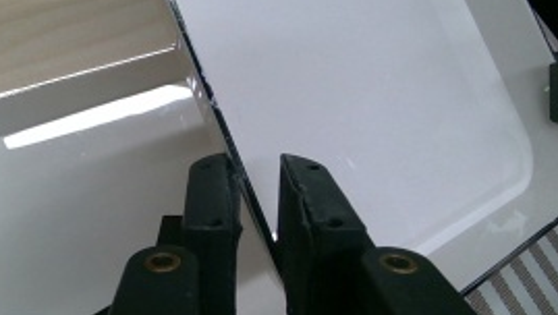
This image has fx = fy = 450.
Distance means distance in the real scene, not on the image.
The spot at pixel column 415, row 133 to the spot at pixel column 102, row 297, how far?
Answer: approx. 13.8 cm
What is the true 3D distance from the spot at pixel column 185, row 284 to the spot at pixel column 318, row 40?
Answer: approx. 12.3 cm
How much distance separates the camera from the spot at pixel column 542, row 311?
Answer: approx. 28.5 cm
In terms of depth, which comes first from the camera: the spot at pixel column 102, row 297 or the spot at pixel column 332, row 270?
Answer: the spot at pixel column 332, row 270
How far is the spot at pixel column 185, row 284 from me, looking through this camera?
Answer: approx. 6.4 cm
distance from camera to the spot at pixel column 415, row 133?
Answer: approx. 18.2 cm
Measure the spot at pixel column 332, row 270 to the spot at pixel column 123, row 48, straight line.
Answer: approx. 18.7 cm
